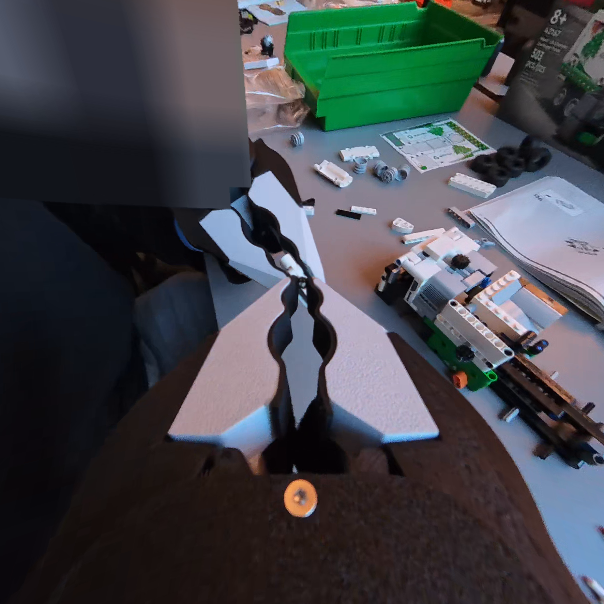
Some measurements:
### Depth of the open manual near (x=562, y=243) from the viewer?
32.0 centimetres

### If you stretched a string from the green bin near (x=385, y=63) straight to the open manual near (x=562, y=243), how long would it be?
34.3 centimetres

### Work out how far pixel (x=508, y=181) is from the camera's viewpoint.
39.8 centimetres

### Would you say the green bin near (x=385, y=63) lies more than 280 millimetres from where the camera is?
Yes

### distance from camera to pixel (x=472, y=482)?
5.4 centimetres

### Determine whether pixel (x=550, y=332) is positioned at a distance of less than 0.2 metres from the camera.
No

